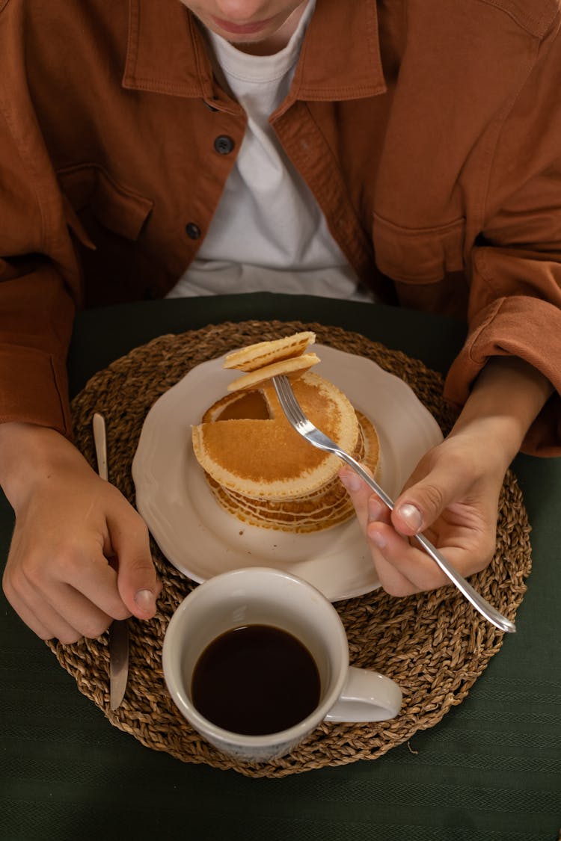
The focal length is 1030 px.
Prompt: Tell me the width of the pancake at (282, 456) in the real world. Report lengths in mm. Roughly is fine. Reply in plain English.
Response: I'd put it at 126 mm.

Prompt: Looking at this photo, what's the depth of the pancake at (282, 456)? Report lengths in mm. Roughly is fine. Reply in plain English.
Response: Maybe 703 mm.

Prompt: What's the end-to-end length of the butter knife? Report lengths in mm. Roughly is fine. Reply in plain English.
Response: My estimate is 184 mm.

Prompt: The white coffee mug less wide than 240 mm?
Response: yes

